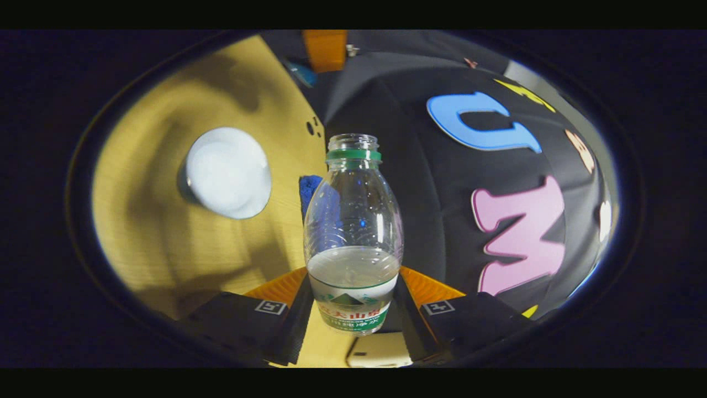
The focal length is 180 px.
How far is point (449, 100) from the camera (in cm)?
41.5
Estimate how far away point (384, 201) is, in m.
0.104
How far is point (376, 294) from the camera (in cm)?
10.6
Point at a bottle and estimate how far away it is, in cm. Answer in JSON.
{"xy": [352, 219], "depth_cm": 9.9}
